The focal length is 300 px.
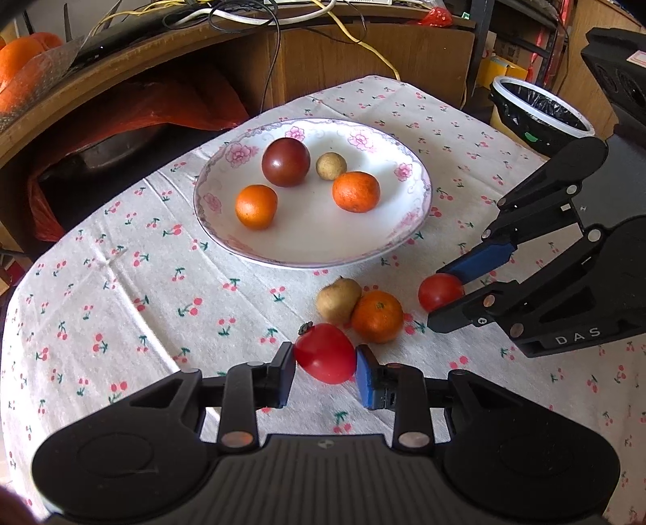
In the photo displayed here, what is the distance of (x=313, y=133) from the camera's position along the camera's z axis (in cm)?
27.1

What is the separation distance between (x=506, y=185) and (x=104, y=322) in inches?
15.34

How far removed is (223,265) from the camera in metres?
0.210

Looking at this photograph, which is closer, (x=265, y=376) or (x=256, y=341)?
(x=265, y=376)

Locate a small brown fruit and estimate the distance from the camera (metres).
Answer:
(338,300), 0.172 metres

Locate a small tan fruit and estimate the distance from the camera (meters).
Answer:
(331, 166), 0.237 meters

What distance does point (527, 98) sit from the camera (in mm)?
526

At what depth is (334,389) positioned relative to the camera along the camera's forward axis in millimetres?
162

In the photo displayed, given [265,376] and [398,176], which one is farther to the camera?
[398,176]

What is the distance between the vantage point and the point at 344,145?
271 millimetres

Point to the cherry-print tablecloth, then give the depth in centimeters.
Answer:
(121,291), 19.3 centimeters

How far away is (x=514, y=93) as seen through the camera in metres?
0.525

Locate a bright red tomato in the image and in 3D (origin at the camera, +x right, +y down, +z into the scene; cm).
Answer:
[325,358], at (0.1, 3.9, 14.4)

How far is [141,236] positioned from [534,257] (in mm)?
342

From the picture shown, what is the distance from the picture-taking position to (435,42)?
1.265 ft

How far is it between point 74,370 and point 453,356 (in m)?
0.263

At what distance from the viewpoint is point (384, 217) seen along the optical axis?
22.6 cm

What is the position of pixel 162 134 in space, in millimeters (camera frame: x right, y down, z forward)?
(-231, -208, 348)

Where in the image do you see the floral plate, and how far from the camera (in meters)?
(416, 210), 0.202 meters

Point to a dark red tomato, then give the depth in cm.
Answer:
(286,162), 22.4 cm

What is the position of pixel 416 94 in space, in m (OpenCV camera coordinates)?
(0.135, -0.270, 0.363)

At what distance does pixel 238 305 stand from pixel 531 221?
18.9 centimetres
